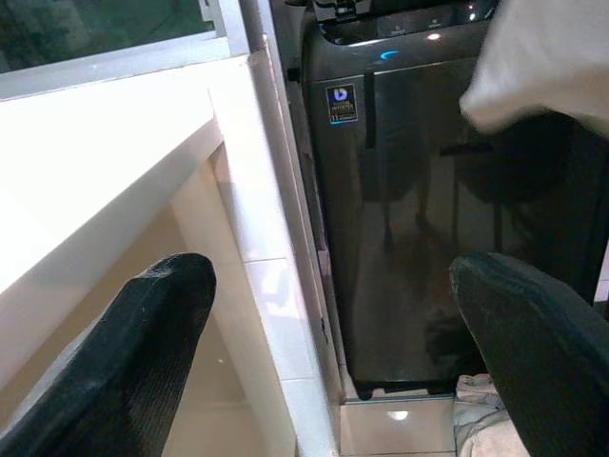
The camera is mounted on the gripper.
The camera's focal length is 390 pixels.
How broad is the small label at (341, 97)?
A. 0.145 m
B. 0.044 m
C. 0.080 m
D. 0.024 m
B
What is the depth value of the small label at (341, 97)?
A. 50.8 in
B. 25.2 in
B
